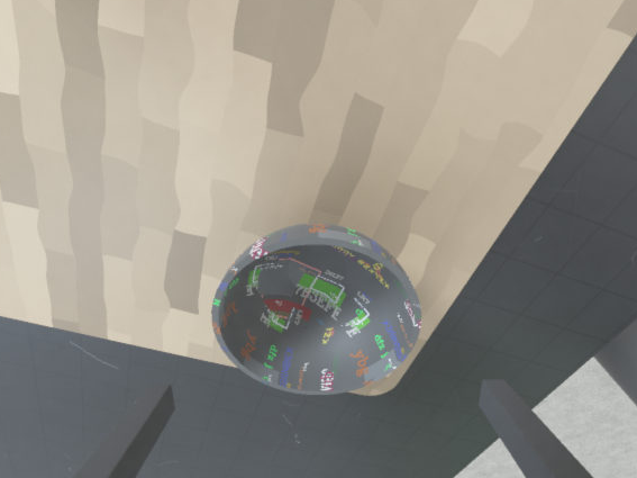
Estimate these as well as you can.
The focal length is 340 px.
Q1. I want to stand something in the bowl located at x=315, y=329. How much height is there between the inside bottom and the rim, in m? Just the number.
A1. 0.041

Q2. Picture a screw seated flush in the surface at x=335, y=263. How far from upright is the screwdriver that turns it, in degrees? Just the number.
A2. 0

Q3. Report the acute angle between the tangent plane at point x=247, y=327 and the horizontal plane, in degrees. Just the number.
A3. 68

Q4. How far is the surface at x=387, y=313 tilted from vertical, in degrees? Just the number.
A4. 28

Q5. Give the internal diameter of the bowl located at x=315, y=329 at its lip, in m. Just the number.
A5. 0.077

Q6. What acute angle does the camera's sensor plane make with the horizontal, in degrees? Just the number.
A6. 28

